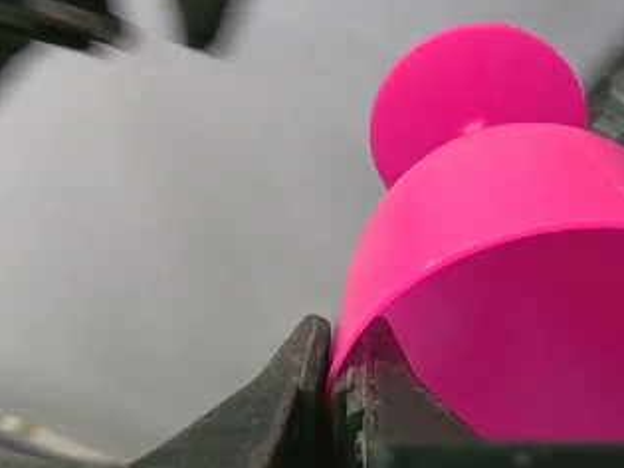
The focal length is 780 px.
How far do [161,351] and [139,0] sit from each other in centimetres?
35.5

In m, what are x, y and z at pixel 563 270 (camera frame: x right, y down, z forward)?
(0.052, 0.008, 0.157)

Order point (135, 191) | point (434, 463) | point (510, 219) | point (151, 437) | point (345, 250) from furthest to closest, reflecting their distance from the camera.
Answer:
point (151, 437), point (345, 250), point (135, 191), point (510, 219), point (434, 463)

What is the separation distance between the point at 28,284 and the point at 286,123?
0.29 m

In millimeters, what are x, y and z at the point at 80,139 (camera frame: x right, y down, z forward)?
(-206, -84, 718)

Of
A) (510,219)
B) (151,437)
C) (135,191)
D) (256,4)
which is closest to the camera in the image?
(510,219)

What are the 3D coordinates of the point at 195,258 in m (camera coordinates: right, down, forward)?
(-0.115, 0.025, 0.790)

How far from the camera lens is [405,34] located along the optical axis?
28.82 inches

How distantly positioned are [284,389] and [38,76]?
649mm

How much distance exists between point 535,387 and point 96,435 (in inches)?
30.59

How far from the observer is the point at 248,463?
7.7 centimetres

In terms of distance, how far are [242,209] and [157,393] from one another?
9.05 inches

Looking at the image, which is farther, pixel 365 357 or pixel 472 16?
pixel 472 16

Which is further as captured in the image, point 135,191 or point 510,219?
point 135,191

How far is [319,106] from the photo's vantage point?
747 mm

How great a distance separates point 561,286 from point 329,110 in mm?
608

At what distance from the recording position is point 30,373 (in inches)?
31.87

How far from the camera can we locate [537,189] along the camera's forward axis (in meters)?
0.11

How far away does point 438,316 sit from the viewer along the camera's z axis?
6.43 inches

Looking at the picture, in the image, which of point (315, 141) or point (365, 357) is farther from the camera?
point (315, 141)

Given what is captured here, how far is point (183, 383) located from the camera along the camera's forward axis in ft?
2.79

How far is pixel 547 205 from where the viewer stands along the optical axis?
107 mm

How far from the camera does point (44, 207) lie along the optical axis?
73.9cm
